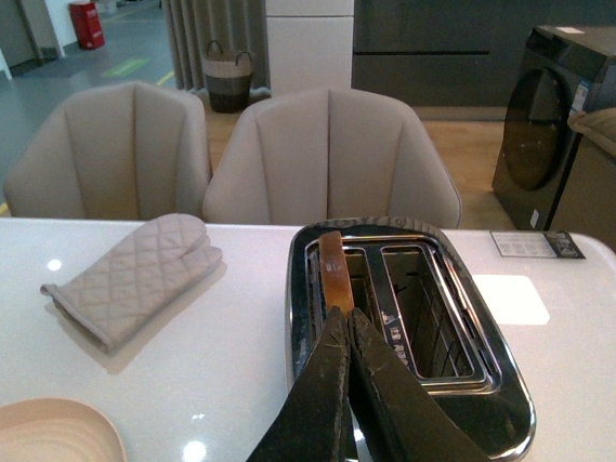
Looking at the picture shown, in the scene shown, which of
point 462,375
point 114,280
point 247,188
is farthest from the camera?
point 247,188

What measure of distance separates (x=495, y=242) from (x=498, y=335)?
463 millimetres

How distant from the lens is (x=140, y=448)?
0.437 m

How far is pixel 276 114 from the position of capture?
85.7 cm

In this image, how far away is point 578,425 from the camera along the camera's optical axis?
17.90 inches

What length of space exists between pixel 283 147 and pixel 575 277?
0.564 meters

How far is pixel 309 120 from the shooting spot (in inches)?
34.38

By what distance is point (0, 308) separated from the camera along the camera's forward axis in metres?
0.605

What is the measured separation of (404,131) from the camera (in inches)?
34.03

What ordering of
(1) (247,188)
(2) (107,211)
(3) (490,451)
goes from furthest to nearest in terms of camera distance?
(2) (107,211) → (1) (247,188) → (3) (490,451)

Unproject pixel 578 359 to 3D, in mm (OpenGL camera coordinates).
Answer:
(334, -159, -528)

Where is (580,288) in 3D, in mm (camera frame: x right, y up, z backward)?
(406, -85, -635)

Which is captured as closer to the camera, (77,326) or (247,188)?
(77,326)

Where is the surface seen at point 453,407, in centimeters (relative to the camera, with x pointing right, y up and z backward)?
(8.7, -10.6, -25.8)

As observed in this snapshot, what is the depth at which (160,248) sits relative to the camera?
2.186ft

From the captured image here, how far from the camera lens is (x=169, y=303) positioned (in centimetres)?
61.1

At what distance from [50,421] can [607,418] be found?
0.589 meters

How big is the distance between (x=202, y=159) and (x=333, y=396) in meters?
0.854

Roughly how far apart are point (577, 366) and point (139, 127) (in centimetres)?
91.1

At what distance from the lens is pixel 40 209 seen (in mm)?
941

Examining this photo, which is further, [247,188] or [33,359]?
[247,188]

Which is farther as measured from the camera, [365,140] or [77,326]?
[365,140]

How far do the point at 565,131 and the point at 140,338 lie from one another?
1772 mm
